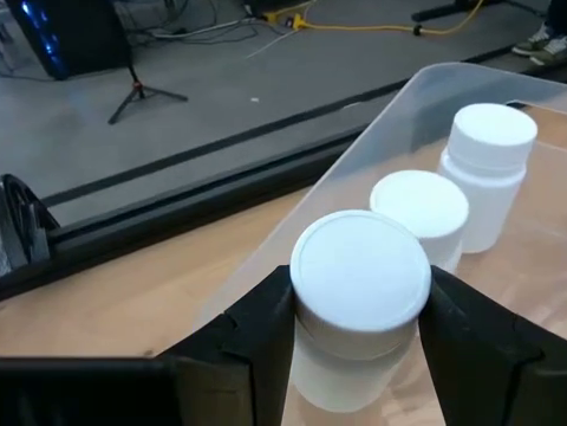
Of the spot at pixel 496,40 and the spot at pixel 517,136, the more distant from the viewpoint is the spot at pixel 496,40.
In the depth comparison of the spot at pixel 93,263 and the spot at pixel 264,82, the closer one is the spot at pixel 93,263.
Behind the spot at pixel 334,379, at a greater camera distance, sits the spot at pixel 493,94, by 8.1 cm.
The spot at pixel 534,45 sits 198.8 cm from the camera.
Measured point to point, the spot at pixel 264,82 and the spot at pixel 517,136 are 193.2 cm apart.
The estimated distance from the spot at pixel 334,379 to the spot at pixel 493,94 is 16.1 cm.
